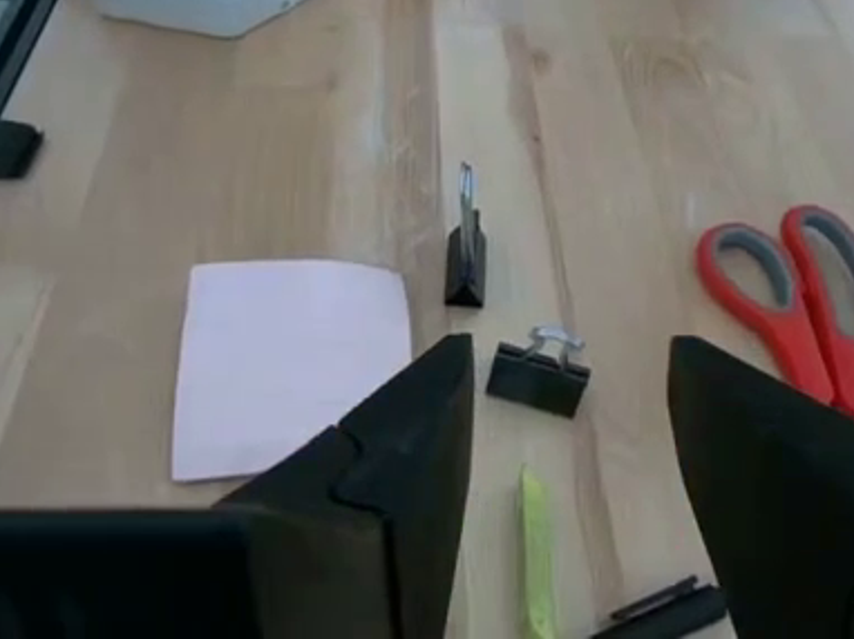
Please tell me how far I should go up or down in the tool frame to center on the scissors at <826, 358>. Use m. down: 0.082
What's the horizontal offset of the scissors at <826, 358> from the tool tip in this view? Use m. right: 0.113
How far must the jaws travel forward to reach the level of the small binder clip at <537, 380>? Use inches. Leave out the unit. 4.5
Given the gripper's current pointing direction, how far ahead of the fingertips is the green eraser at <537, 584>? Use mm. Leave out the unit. 67
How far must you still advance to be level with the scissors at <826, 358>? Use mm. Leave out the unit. 144
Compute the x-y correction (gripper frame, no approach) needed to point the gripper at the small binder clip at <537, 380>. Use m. right: 0.002, down: 0.074
